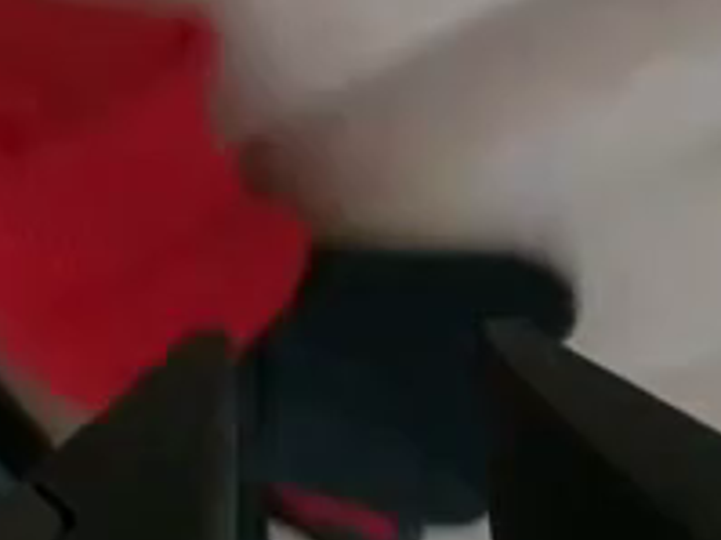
<question>Is the spot at pixel x=556, y=59 or is the spot at pixel x=150, y=494 the farther one from the camera? Reply in plain English.</question>
<answer>The spot at pixel x=556, y=59 is farther.</answer>
<question>What depth would a depth sensor at the camera report for the spot at pixel x=374, y=447? Reply in plain English.</question>
<answer>The spot at pixel x=374, y=447 sits about 238 millimetres away.</answer>
<question>Is the distance from the camera to the spot at pixel x=117, y=99 smaller than the distance from the camera to the spot at pixel x=509, y=425?</question>
<answer>No.</answer>
